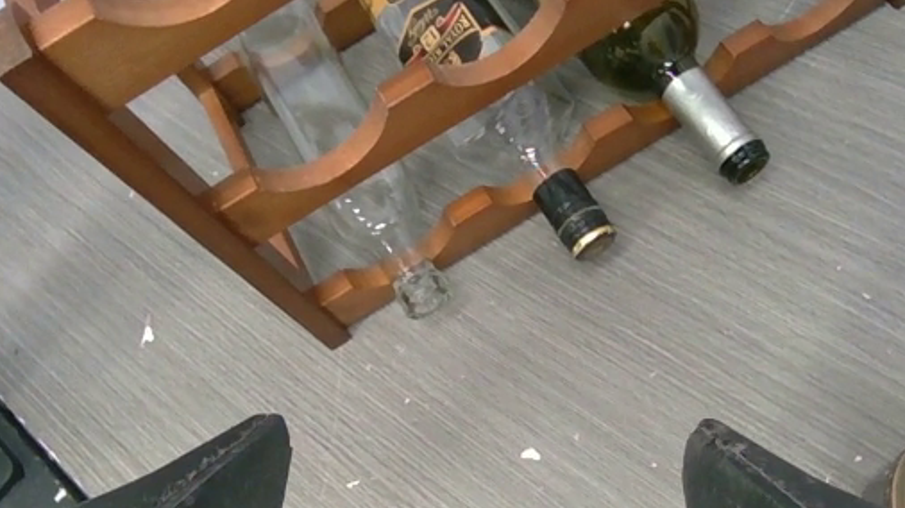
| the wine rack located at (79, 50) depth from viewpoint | 10.3 inches |
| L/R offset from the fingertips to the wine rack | Left 5.4 inches |
